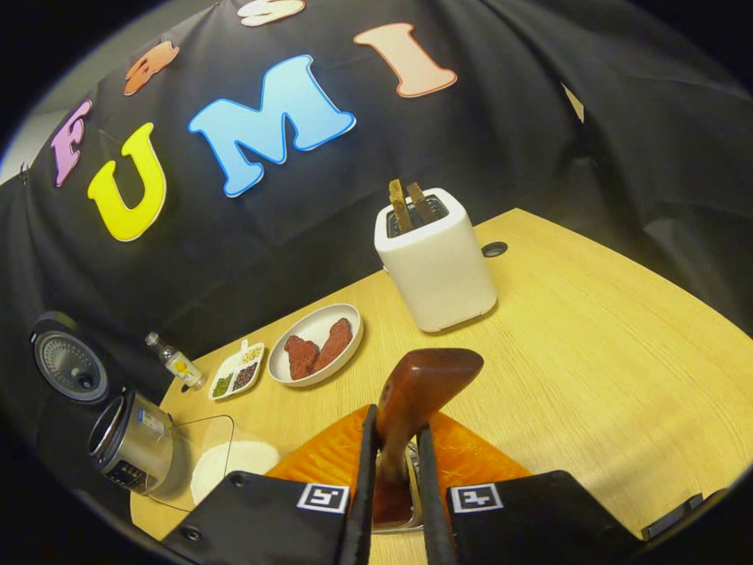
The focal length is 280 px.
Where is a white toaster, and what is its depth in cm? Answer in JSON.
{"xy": [433, 257], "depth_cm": 31.8}
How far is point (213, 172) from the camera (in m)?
0.537
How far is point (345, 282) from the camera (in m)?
0.731
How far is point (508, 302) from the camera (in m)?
0.371
